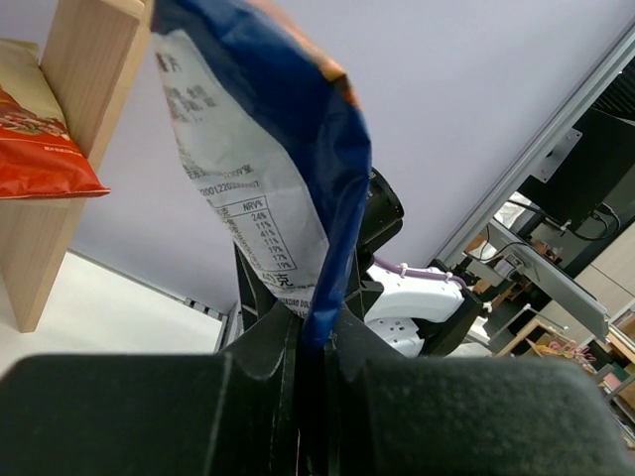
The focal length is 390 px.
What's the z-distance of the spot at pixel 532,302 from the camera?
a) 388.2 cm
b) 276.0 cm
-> a)
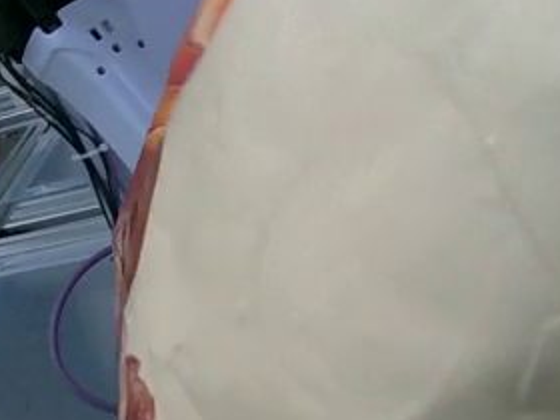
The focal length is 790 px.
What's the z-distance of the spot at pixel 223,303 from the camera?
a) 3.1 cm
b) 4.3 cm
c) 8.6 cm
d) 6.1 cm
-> d)
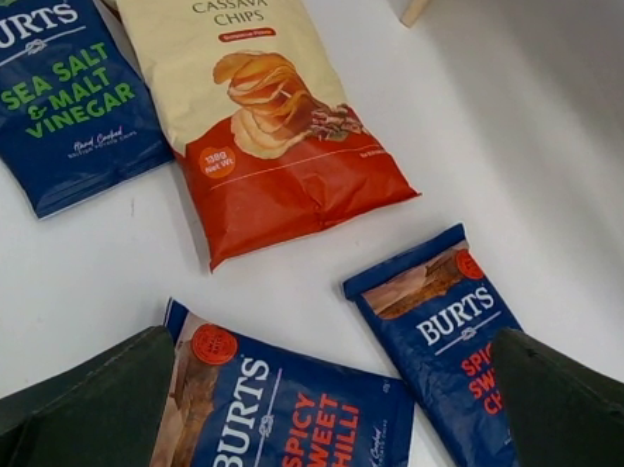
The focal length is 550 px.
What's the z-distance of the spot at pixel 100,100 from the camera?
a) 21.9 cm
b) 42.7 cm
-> b)
